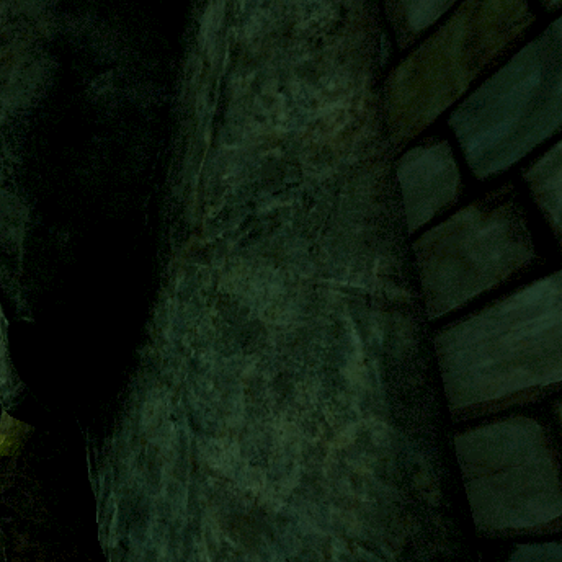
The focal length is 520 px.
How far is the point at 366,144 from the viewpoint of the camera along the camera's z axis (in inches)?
108

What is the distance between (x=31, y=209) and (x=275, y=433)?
2419mm

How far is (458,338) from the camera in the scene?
220cm

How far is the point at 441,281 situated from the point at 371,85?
1.14m

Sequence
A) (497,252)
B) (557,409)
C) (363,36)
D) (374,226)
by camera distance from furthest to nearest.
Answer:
(363,36), (374,226), (497,252), (557,409)

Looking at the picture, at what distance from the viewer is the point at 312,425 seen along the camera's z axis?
2470 mm

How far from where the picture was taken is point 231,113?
327cm

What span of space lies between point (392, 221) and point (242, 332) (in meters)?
1.02

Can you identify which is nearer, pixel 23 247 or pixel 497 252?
pixel 497 252

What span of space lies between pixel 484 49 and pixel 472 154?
0.44 metres

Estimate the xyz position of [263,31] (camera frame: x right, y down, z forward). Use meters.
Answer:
(-0.11, -1.45, 3.25)

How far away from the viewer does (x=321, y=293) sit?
2648 mm

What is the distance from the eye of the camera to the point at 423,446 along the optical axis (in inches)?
85.2

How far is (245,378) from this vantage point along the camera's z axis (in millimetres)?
2822

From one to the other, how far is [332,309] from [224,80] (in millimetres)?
1665

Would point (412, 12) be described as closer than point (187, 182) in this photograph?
Yes

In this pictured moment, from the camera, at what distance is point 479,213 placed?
7.31 feet

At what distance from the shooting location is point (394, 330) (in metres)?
2.38

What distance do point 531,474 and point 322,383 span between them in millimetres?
965

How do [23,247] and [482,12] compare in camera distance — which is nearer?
[482,12]

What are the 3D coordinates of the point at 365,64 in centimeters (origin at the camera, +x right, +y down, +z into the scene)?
(43, -110, 286)

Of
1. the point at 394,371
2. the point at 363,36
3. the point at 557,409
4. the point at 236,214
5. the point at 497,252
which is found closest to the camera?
the point at 557,409

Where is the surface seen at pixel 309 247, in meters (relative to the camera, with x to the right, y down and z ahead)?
(0.15, -0.16, 2.77)
